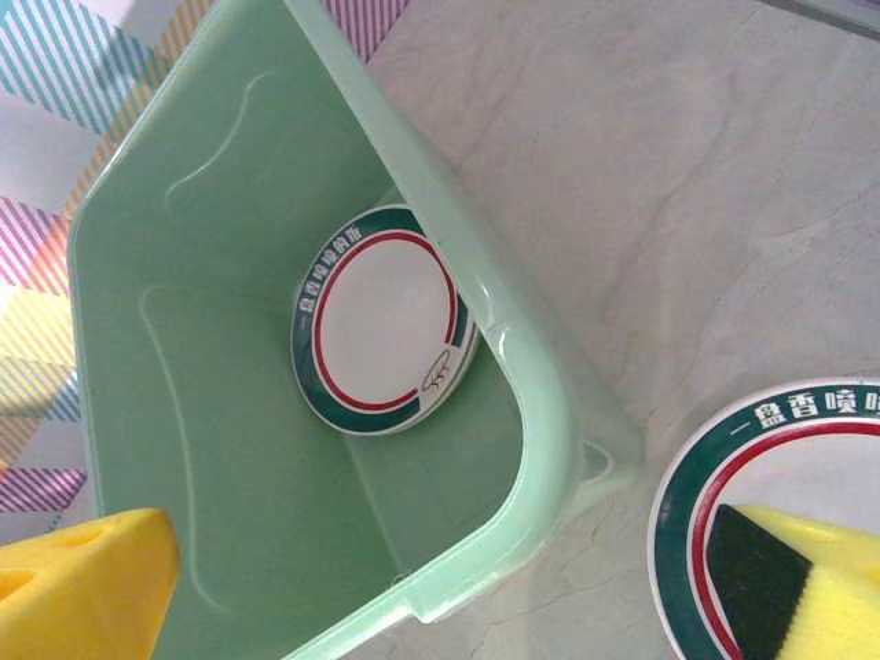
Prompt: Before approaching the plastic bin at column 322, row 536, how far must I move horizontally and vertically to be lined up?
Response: 7.9 centimeters to the left and 21.6 centimeters down

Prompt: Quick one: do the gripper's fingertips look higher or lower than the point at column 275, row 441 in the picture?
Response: lower

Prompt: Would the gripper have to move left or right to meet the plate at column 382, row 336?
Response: left

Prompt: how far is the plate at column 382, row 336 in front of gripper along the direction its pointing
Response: 31.6 centimeters

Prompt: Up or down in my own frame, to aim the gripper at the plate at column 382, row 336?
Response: down

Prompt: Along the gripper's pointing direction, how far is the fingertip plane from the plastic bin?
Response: 20.1 centimeters

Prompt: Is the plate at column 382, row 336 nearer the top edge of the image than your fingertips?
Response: yes

